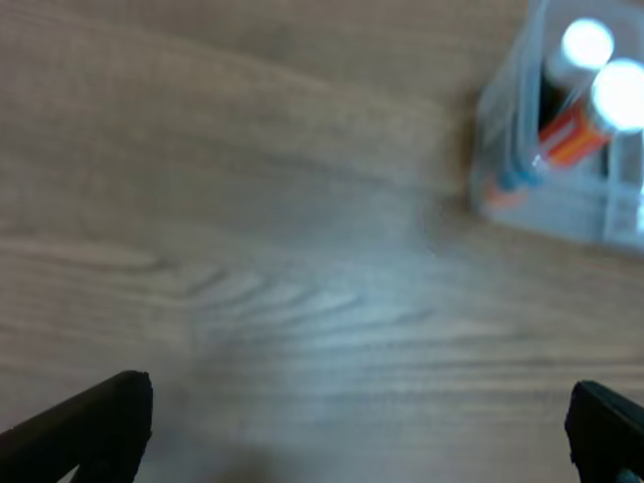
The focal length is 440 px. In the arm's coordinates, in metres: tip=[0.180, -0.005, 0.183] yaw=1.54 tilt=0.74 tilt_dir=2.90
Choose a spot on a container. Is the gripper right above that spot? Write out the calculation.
Container: pixel (585, 205)
Spot straight below the gripper: (298, 372)
Gap right in the picture: about 0.168 m
Gap up in the picture: about 0.102 m
Picture right, in the arm's axes = (cos(yaw), sin(yaw)) = (cos(1.54), sin(1.54)) = (0.031, 1.000)
Picture up, in the arm's axes = (-sin(yaw), cos(yaw)) = (-1.000, 0.031)
Move = gap right * picture right + gap up * picture up = 0.168 * (0.031, 1.000) + 0.102 * (-1.000, 0.031) = (-0.097, 0.171) m
Target = tip + move = (0.180, -0.005) + (-0.097, 0.171) = (0.083, 0.166) m
Length of the move = sqrt((-0.097)^2 + 0.171^2) = 0.197 m
Lined up (within 0.02 m)? 0.197 >= 0.02, so no
